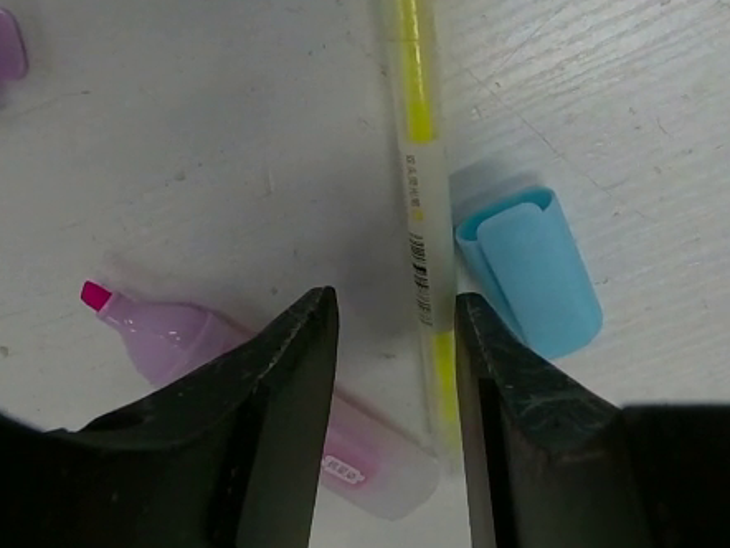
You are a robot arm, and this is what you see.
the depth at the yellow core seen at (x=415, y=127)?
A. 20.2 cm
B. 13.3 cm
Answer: B
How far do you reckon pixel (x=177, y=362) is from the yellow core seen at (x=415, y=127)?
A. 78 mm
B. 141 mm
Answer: A
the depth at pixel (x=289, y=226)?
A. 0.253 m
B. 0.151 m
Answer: B
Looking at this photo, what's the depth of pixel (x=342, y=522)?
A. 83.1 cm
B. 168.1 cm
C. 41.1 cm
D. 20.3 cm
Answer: D
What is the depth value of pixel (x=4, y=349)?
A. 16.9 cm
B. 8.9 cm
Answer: A
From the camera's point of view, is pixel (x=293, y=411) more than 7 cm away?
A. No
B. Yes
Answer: B
